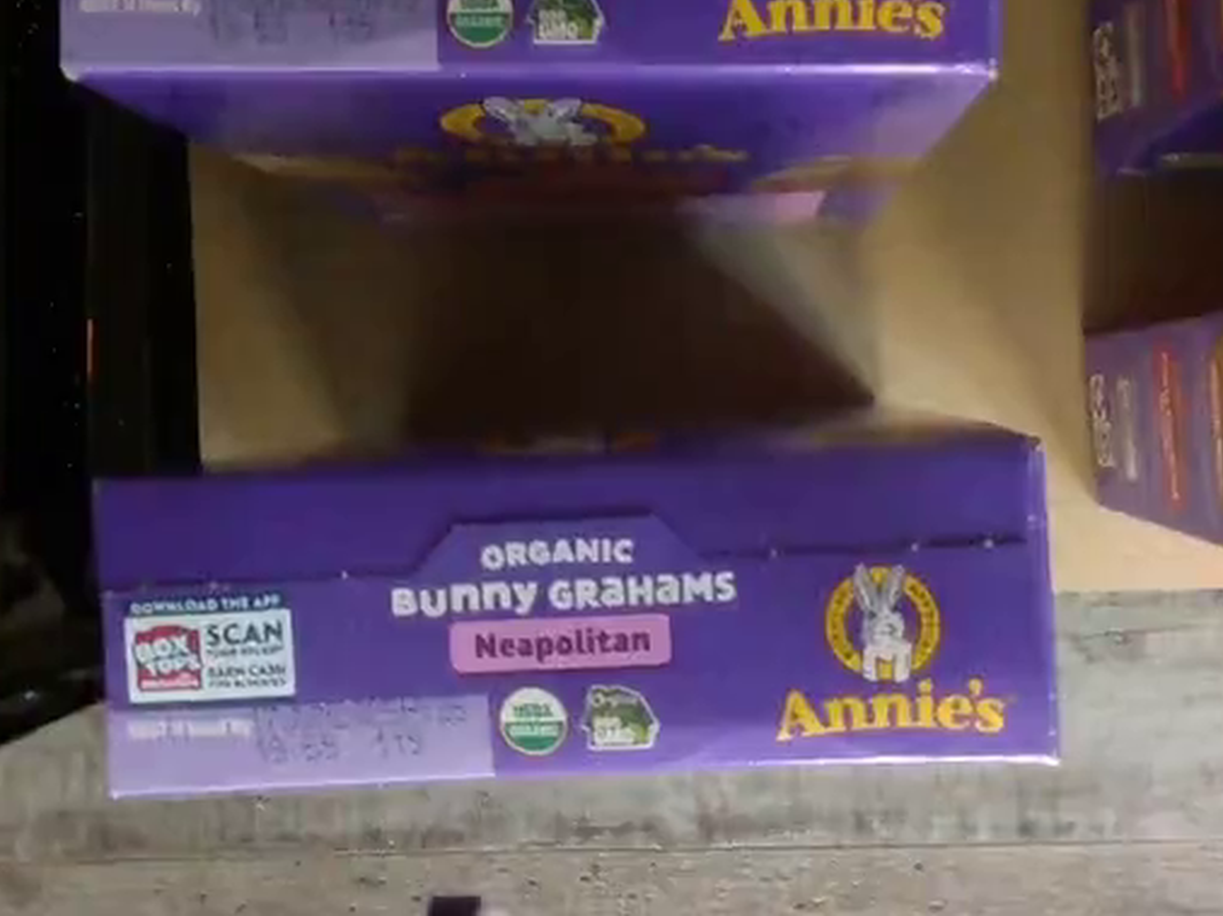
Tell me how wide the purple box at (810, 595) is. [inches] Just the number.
1.8
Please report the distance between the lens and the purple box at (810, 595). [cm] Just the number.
20.4
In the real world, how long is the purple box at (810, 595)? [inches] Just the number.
5.3
